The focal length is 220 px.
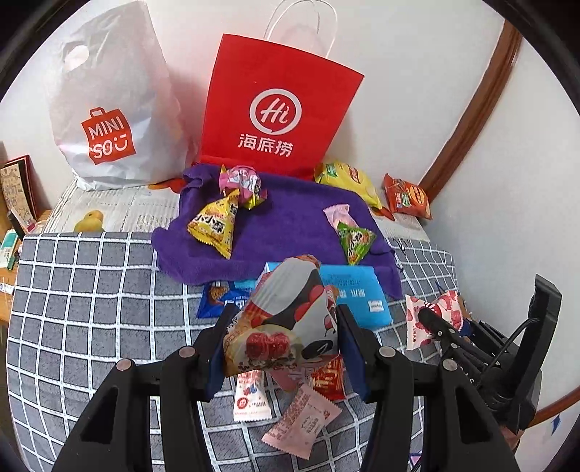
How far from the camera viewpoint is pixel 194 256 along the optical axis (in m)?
0.239

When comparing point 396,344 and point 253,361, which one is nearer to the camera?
point 253,361

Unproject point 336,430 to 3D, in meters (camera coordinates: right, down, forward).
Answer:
(0.057, 0.201, 0.188)

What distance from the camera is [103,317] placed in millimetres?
187

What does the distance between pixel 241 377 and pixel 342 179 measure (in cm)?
43.0

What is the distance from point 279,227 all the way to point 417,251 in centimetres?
33.7

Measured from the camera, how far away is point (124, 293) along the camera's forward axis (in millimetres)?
212

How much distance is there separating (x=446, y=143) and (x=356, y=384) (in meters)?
0.782

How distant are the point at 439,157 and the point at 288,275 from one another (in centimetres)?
75.5

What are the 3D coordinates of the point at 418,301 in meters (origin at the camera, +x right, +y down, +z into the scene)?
(0.158, 0.059, 0.229)

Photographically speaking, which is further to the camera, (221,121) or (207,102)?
(221,121)

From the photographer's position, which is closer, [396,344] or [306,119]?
[396,344]

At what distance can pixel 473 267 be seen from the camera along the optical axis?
48.9cm

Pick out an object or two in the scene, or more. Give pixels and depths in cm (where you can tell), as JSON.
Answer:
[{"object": "crumpled cartoon-print snack packet", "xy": [283, 312], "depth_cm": 9.1}, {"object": "purple towel", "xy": [283, 225], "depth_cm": 36.9}, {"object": "checked bedspread", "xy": [91, 291]}]

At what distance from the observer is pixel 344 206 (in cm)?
40.7

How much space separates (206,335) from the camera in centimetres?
8.6

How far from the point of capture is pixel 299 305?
0.092 meters

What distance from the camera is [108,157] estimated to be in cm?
24.5
